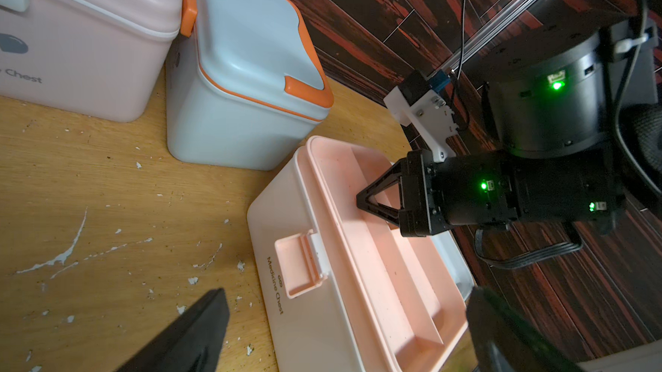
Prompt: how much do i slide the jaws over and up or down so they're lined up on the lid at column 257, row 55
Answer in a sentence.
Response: Jog 0.086 metres left and 0.061 metres up.

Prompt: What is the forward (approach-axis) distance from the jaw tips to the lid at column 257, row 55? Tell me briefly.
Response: Around 0.209 metres forward.

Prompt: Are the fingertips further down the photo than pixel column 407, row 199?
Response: Yes.

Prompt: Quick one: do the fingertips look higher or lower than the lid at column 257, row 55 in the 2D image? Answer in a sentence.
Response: The fingertips are lower in the 2D image.

